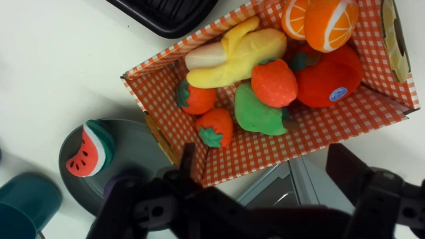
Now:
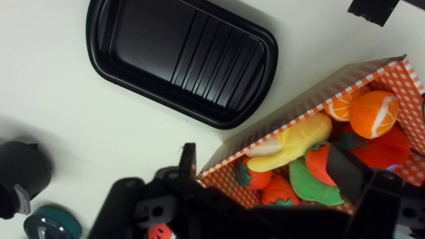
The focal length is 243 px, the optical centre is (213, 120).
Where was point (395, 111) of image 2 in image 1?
[353, 15]
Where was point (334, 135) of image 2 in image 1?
[287, 57]
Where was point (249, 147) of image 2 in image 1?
[184, 40]
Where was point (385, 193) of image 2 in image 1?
on the gripper
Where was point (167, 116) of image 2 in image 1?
[106, 17]
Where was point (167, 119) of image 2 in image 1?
[106, 22]
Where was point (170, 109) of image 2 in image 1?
[110, 9]
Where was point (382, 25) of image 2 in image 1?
out of view
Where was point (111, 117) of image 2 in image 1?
[37, 9]
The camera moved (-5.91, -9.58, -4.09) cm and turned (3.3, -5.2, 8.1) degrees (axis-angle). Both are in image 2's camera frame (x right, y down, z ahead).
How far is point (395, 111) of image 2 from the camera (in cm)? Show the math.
Match in image 1: (353, 15)
Lens distortion: small
Corrected for the turn = (353, 15) rotated by (-3.3, 5.2, -8.1) degrees = (364, 5)
Parallax in y = 5 − 111 = -106 px
Pixels from centre = 5 − 120 = -115 px
Depth = (focal length × move down − pixels from centre × move ahead) / parallax = (243 × (-9.58) − (-115) × (-4.09)) / (-106) = (-2327.94 − 470.35) / (-106) = -2798.29 / (-106) = 26.4 cm
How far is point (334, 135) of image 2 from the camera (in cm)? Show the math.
Match in image 1: (287, 57)
Lens distortion: small
Corrected for the turn = (287, 57) rotated by (-3.3, 5.2, -8.1) degrees = (302, 59)
Parallax in y = 59 − 135 = -76 px
Pixels from centre = 59 − 120 = -61 px
Depth = (focal length × move down − pixels from centre × move ahead) / parallax = (243 × (-9.58) − (-61) × (-4.09)) / (-76) = (-2327.94 − 249.49) / (-76) = -2577.43 / (-76) = 33.9 cm
